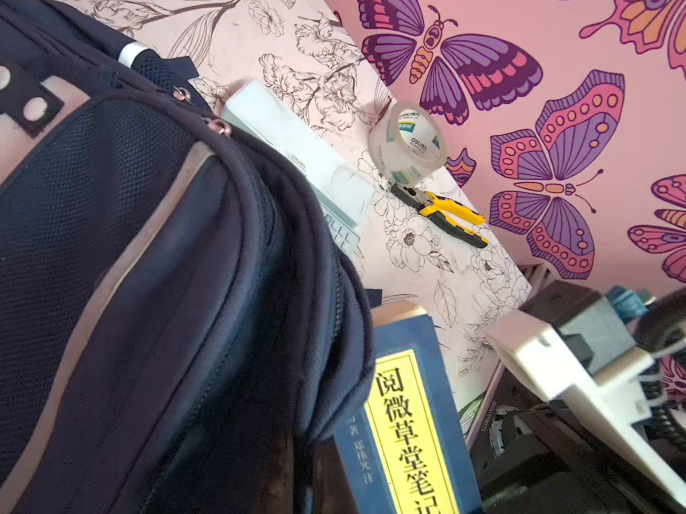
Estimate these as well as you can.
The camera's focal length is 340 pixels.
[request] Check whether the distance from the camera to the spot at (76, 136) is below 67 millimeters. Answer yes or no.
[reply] no
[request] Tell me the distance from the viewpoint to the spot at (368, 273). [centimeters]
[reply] 41.0 centimeters
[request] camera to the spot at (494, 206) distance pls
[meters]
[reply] 0.627 meters
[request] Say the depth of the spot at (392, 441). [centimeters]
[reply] 15.3 centimeters
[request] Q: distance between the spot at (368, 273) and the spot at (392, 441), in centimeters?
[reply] 26.4 centimeters
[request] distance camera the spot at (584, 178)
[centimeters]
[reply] 53.3 centimeters
